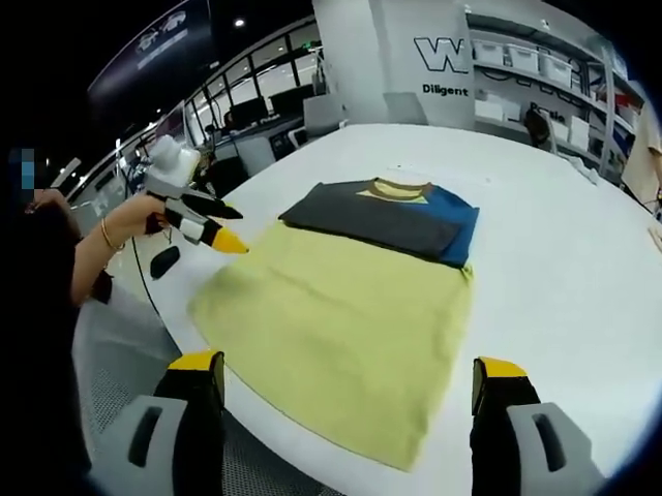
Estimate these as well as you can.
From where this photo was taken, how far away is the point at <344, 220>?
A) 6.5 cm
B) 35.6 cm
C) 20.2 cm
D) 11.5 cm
B
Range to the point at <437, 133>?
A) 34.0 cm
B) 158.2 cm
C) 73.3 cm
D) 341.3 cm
C
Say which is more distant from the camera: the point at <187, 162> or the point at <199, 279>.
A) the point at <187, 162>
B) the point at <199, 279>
B
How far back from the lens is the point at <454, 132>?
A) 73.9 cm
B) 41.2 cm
A
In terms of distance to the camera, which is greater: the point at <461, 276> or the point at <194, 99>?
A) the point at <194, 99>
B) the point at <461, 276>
A
